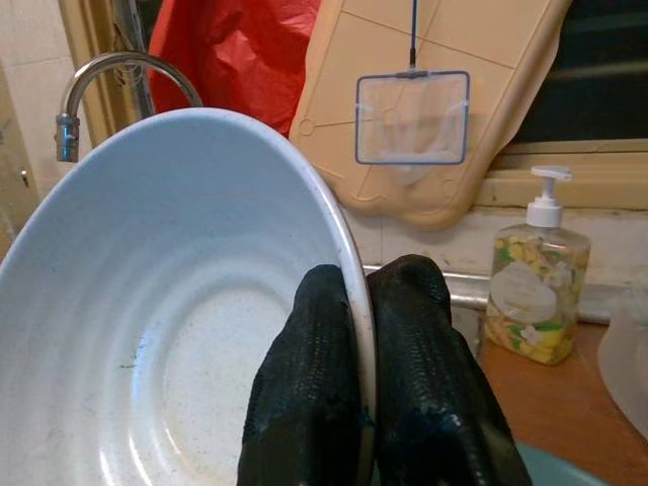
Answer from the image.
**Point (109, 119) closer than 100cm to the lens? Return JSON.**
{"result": true}

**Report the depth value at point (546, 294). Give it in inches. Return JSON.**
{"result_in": 14.3}

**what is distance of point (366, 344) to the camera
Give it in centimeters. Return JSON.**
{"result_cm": 7.1}

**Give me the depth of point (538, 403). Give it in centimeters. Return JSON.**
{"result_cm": 33.5}

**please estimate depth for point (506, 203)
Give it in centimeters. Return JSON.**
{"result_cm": 48.4}

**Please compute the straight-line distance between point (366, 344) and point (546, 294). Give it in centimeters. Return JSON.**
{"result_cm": 35.1}

